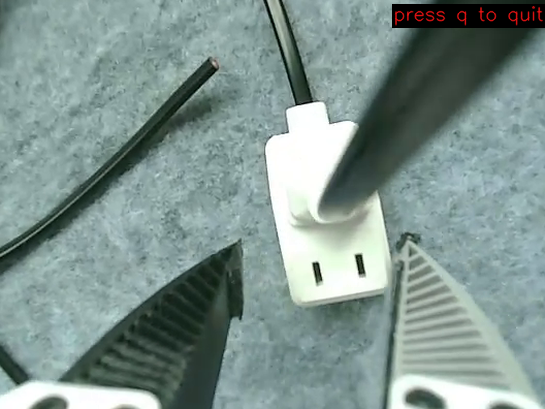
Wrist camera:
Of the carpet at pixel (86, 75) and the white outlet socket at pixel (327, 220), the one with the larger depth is the carpet.
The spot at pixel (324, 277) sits 5.1 inches from the camera.
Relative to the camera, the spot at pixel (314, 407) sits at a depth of 6.0 inches.
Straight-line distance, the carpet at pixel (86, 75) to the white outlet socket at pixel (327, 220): 3.6 inches.
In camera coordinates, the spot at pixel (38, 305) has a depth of 6.1 inches.
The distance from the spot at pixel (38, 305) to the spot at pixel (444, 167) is 5.4 inches.
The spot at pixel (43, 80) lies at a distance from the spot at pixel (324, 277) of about 4.3 inches.
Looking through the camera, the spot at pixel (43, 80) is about 5.8 inches away.
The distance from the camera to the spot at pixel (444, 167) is 5.6 inches.
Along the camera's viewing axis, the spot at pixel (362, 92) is 5.6 inches out.
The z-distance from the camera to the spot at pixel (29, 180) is 6.0 inches.
